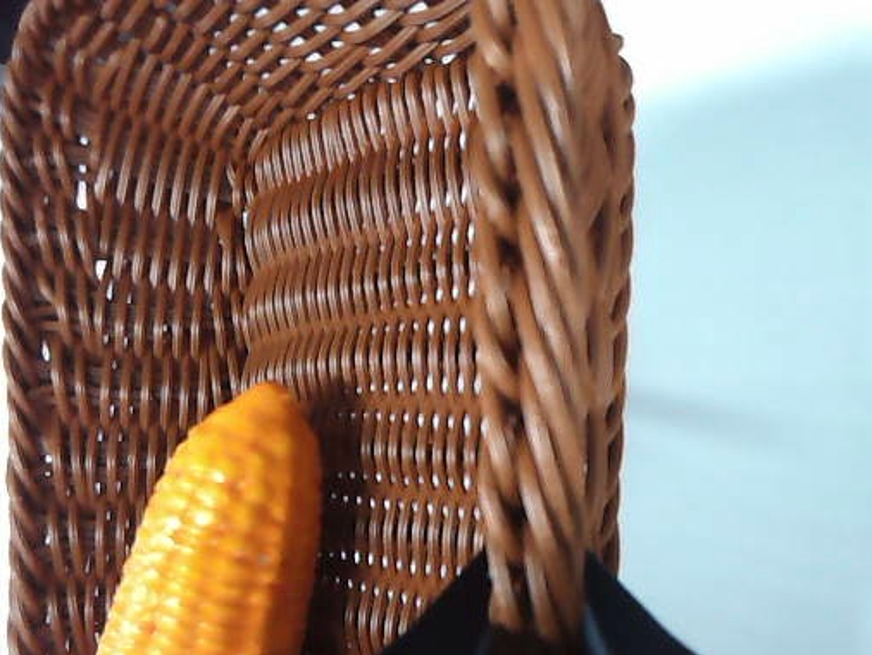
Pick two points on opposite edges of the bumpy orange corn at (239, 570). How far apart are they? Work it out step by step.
True size ≈ 4.0 cm
Opposite edges: (134, 544), (311, 589)
Apparent size = √((311 - 134)² + (589 - 544)²) = 183 px
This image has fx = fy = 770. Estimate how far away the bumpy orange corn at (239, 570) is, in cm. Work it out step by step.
Depth = focal length · true size / apparent size = 770 · 4.0 / 183 = 16.8 cm
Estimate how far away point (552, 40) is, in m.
0.098
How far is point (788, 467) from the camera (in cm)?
28.6
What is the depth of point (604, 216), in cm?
11.2
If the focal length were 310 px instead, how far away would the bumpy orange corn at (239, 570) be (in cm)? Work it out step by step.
Depth = focal length · true size / apparent size = 310 · 4.0 / 183 = 6.8 cm
